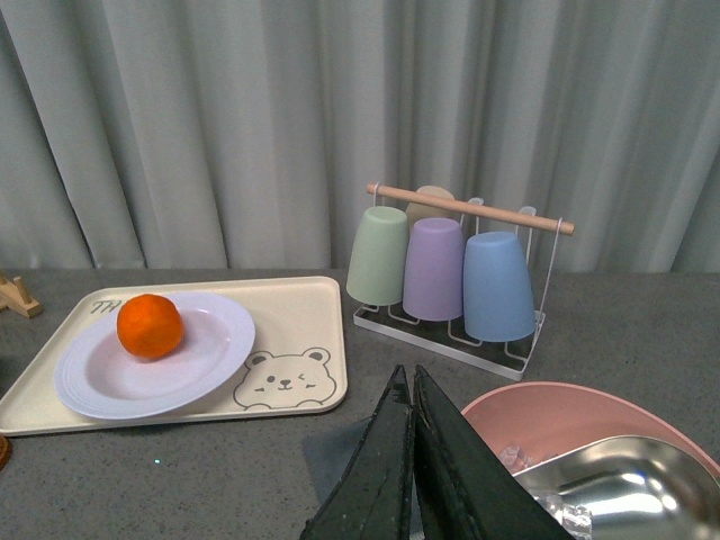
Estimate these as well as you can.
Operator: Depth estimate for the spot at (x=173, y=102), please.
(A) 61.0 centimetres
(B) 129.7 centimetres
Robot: (A)
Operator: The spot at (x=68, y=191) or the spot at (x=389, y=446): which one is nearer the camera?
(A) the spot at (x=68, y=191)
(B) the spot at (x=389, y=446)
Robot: (B)
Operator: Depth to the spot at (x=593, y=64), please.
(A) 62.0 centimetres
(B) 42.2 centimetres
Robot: (A)
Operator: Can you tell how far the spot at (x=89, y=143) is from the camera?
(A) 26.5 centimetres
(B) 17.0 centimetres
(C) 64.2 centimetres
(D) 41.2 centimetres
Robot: (C)
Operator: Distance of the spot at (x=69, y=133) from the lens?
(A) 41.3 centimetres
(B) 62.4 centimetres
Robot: (B)
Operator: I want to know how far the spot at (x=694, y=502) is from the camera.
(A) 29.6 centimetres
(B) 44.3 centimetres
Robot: (A)
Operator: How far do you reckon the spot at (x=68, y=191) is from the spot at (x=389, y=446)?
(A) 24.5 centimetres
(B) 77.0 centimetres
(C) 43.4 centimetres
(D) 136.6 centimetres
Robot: (B)
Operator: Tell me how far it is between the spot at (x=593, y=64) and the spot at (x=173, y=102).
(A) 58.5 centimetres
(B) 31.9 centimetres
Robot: (A)
